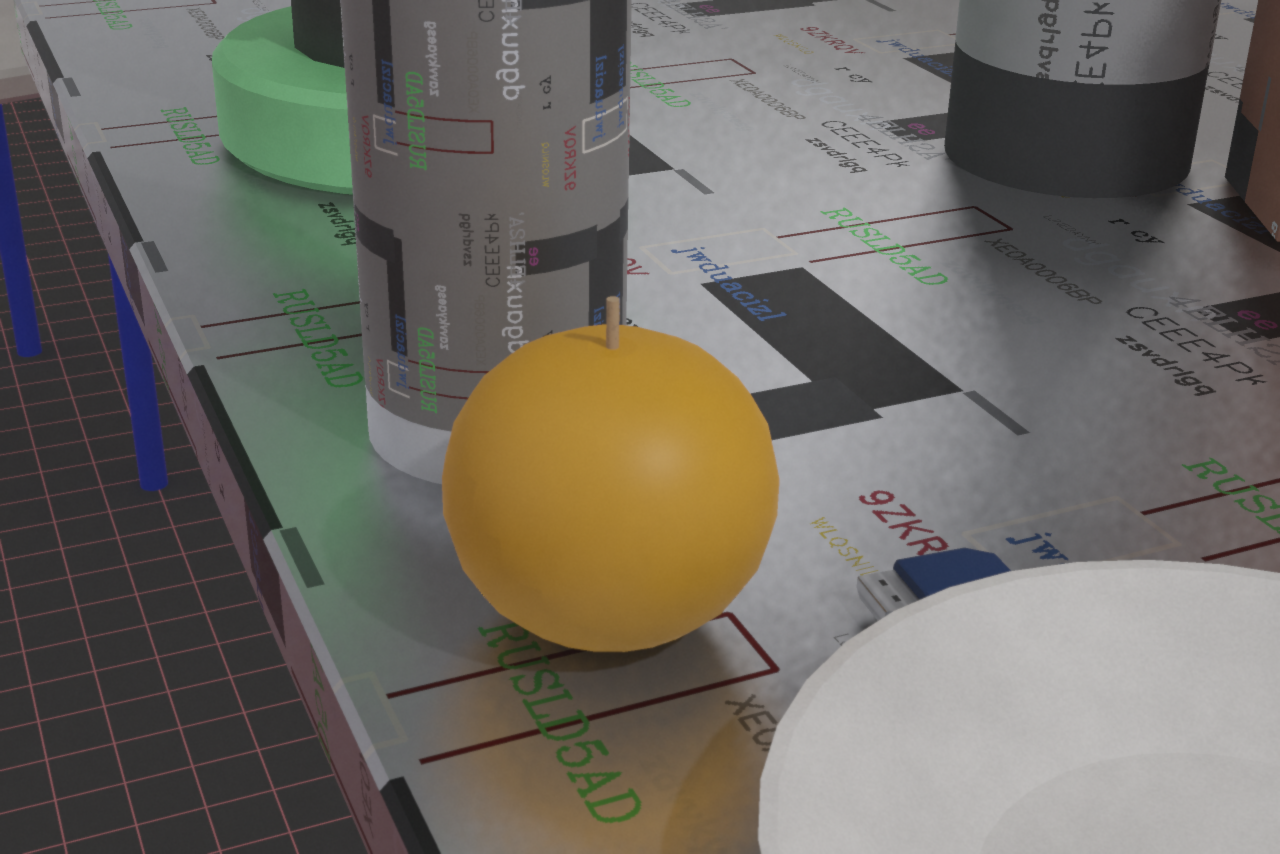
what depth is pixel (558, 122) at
Around 37.2 cm.
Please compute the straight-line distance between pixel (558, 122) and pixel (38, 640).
About 131.3 cm.
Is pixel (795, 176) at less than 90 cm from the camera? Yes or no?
Yes.
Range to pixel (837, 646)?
35.6 cm.
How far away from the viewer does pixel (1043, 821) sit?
Depth: 30.4 cm.
